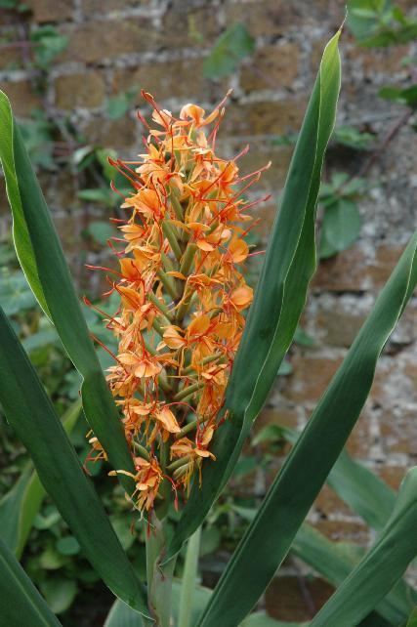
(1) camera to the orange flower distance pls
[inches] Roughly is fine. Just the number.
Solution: 34
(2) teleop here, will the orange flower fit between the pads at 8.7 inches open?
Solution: Yes.
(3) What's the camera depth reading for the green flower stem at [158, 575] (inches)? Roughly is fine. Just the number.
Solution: 34
